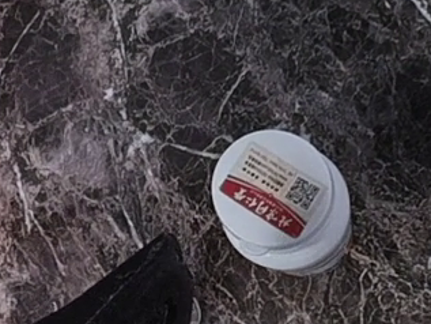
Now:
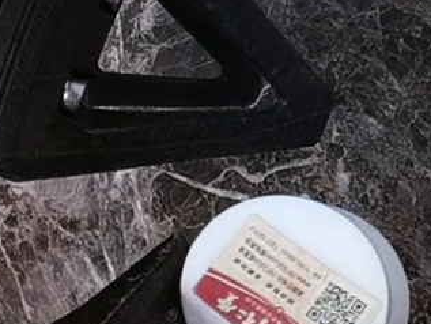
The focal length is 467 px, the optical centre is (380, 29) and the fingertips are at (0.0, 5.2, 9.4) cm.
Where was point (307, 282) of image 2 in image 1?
[285, 178]
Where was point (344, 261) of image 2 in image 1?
[305, 164]
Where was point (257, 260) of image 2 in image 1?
[256, 168]
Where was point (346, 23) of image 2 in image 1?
[301, 21]
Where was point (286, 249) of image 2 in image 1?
[272, 160]
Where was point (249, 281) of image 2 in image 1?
[252, 180]
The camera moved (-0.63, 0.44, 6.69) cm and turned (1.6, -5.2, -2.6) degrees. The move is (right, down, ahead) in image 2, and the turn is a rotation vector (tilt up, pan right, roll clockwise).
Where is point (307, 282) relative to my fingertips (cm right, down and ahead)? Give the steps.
In image 1: (285, 178)
Lens distortion: too large to triangulate
Depth ≈ 7.5 cm
Right of the camera ≈ -1.3 cm
Down from the camera ≈ 4.6 cm
From the fingertips = (right, down, depth) - fingertips = (-1.3, 4.6, 7.5) - (0.0, 5.2, 9.4) = (-1.3, -0.6, -1.9) cm
Between the fingers? maybe
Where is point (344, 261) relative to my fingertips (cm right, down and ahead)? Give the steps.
In image 1: (305, 164)
Lens distortion: too large to triangulate
Depth ≈ 7.8 cm
Right of the camera ≈ -0.7 cm
Down from the camera ≈ 4.2 cm
From the fingertips = (right, down, depth) - fingertips = (-0.7, 4.2, 7.8) - (0.0, 5.2, 9.4) = (-0.7, -1.0, -1.6) cm
Between the fingers? maybe
